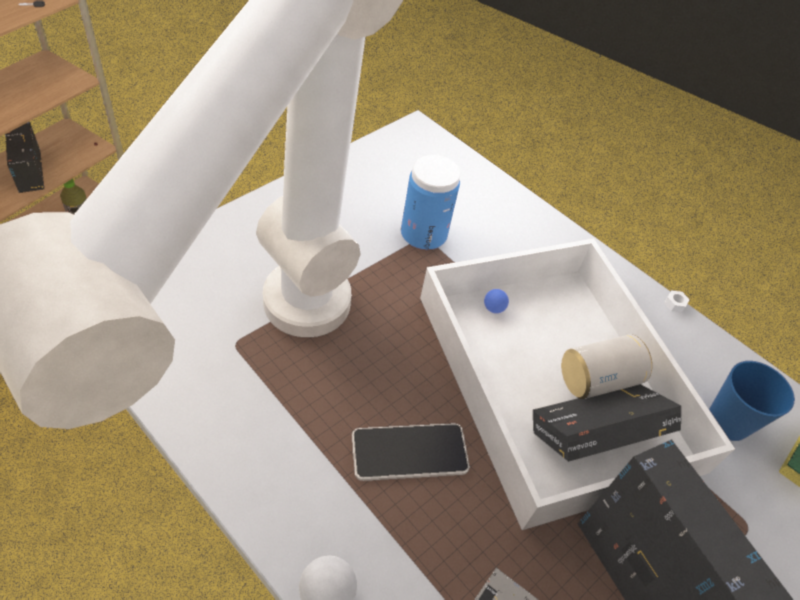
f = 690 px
Kindly provide the distance between the phone at x=409, y=452 and the spot at pixel x=731, y=396. Reply in plain English.
=> The Euclidean distance from the phone at x=409, y=452 to the spot at pixel x=731, y=396 measures 45.9 cm.
Kindly provide the distance between the can at x=606, y=366 and the spot at pixel x=532, y=506. Reply in plain English.
=> The Euclidean distance from the can at x=606, y=366 to the spot at pixel x=532, y=506 measures 23.4 cm.
Kindly provide the distance between the spot at pixel x=450, y=273 and the ball at x=328, y=580. Reply in plain English.
=> The Euclidean distance from the spot at pixel x=450, y=273 to the ball at x=328, y=580 measures 50.2 cm.
Kindly provide the distance between the nut at x=679, y=303 and the spot at pixel x=141, y=314. Reply in plain English.
=> The Euclidean distance from the nut at x=679, y=303 to the spot at pixel x=141, y=314 measures 95.9 cm.
Kindly provide the distance between the spot at pixel x=345, y=168 and the spot at pixel x=520, y=266. Reply in plain English.
=> The Euclidean distance from the spot at pixel x=345, y=168 to the spot at pixel x=520, y=266 measures 39.0 cm.
depth check: the spot at pixel x=520, y=266 vs the phone at x=409, y=452, which is farther
Reply in plain English.
=> Checking the spot at pixel x=520, y=266 against the phone at x=409, y=452, the farther from the camera turns out to be the spot at pixel x=520, y=266.
What's the depth to the ball at x=328, y=580? Reply in plain English.
=> The range from the camera to the ball at x=328, y=580 is 76.4 cm.
Are the camera and the can at x=606, y=366 separated by more than 50 cm? Reply YES or NO.
=> YES
